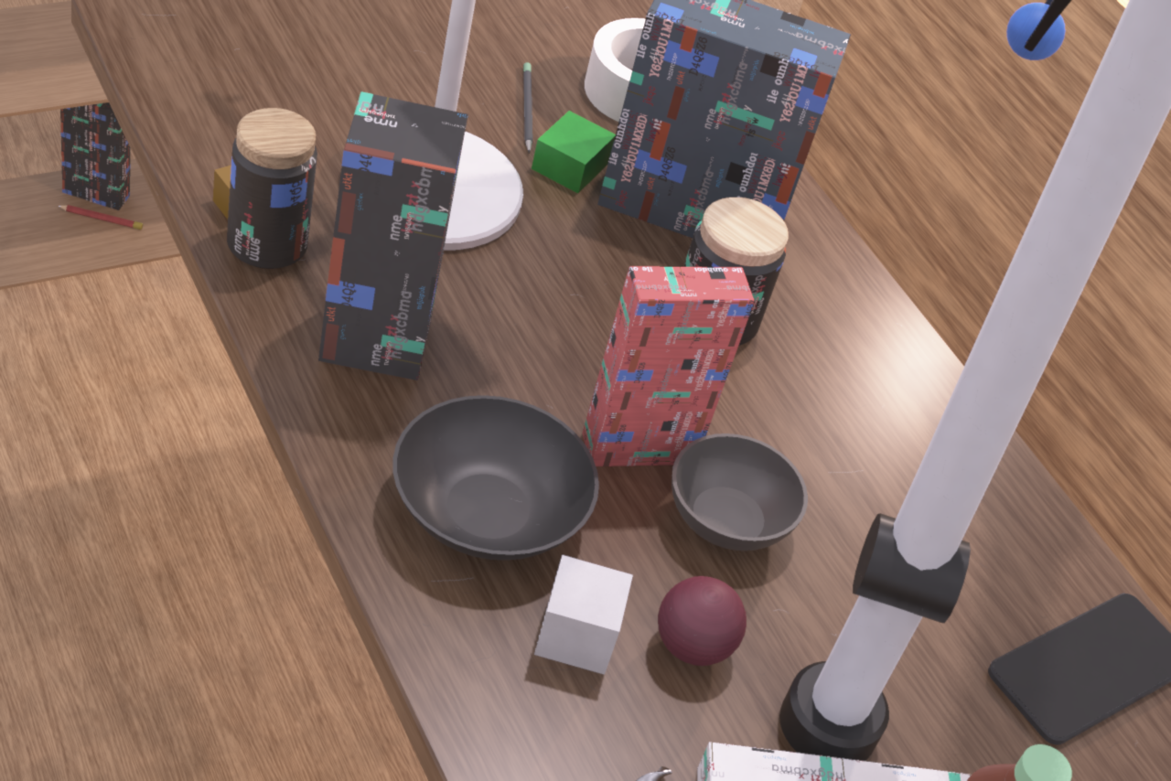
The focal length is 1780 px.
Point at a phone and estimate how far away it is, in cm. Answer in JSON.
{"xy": [1086, 668], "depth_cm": 131.1}
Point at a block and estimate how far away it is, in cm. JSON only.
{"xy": [584, 615], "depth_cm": 120.3}
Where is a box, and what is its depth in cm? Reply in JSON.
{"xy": [665, 362], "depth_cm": 129.2}
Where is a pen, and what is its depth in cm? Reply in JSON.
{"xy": [528, 105], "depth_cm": 165.0}
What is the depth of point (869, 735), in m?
1.199
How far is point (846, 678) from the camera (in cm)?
116.8
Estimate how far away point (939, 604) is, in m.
1.087
